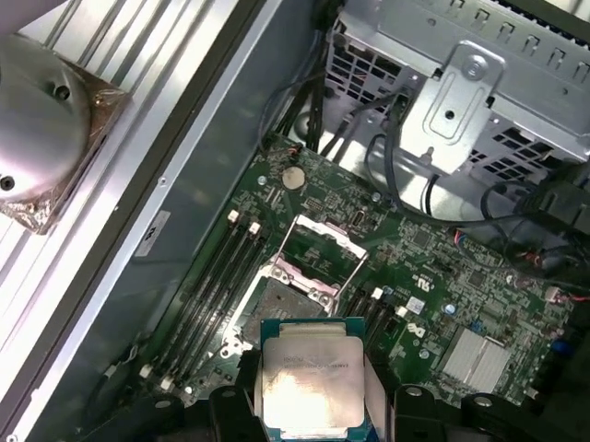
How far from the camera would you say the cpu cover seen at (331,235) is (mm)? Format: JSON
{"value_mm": 319}
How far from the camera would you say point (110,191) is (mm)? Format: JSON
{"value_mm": 351}
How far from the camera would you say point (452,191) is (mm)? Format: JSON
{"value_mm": 332}
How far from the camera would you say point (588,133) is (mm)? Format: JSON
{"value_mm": 239}
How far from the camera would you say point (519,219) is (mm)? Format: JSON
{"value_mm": 295}
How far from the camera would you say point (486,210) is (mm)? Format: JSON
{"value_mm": 306}
